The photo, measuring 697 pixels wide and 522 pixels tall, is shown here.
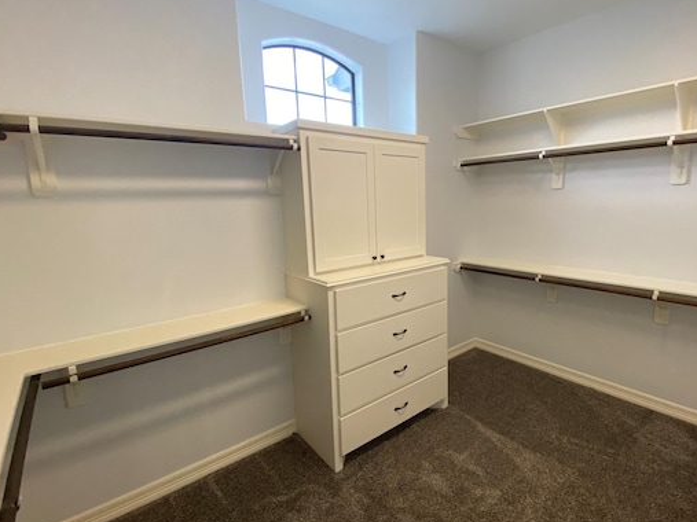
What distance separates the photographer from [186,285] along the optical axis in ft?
6.29

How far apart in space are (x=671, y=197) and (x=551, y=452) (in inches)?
65.0

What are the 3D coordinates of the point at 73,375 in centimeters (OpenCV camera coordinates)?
(-100, 42, 148)

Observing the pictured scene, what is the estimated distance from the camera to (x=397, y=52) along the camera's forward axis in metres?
2.74

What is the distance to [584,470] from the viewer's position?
1.82m

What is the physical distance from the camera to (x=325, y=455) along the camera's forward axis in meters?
2.05

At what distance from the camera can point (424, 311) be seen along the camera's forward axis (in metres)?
2.22

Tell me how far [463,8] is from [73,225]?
245 cm

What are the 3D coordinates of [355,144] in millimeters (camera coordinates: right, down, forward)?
(47, -627, 1997)

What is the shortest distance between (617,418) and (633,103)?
6.45 ft

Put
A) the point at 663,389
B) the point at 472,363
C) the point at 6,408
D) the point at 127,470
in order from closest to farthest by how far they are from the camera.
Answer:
the point at 6,408, the point at 127,470, the point at 663,389, the point at 472,363

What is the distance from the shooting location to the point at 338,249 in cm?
203

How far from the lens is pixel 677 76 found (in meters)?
1.98

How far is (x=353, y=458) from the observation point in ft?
6.78

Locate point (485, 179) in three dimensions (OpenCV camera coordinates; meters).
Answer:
(1.18, -0.70, 3.06)

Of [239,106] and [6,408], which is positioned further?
[239,106]

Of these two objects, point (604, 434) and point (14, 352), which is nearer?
point (14, 352)

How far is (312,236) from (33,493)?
1.56 m

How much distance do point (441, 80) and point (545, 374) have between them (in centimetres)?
242

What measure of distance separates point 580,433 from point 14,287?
2.85m

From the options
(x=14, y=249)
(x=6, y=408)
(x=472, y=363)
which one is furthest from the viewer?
(x=472, y=363)

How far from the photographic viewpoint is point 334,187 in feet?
6.44

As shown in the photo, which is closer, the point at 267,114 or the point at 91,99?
the point at 91,99
